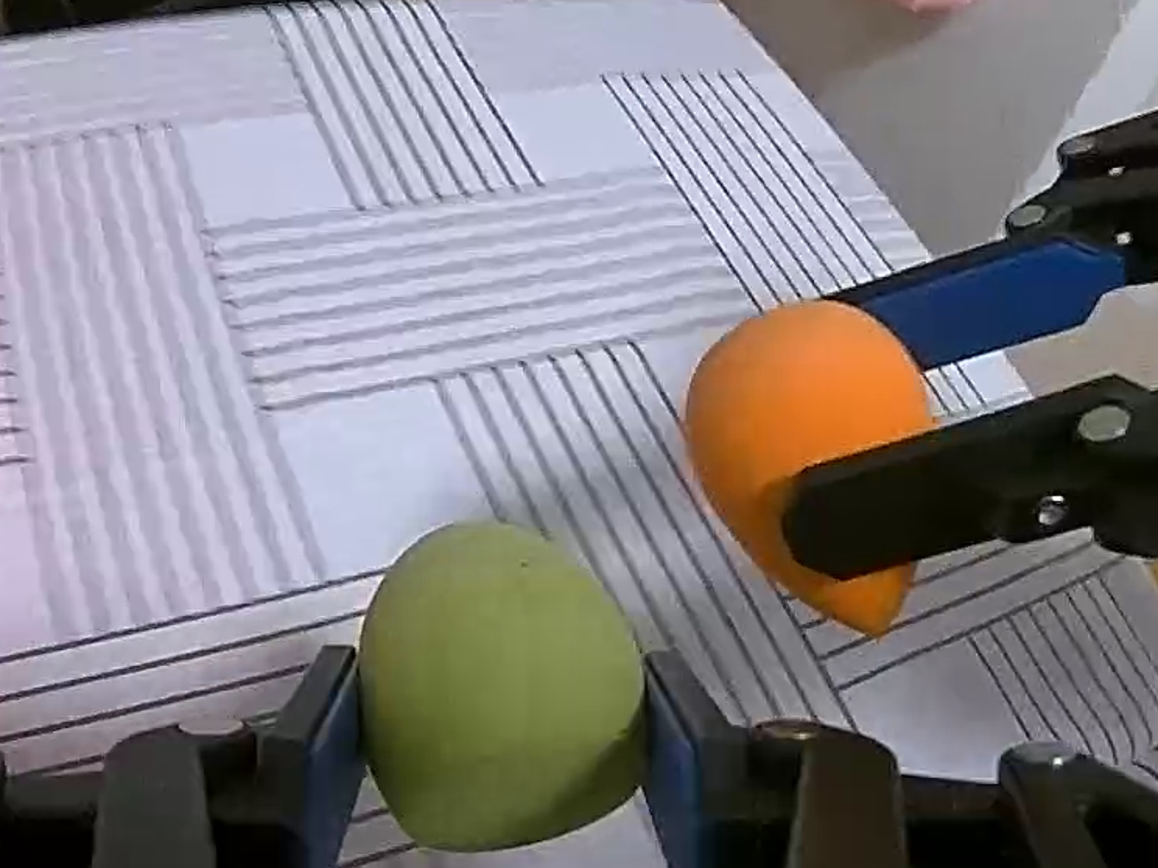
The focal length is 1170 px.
The green soft egg-shaped sponge has a width of 3 cm.
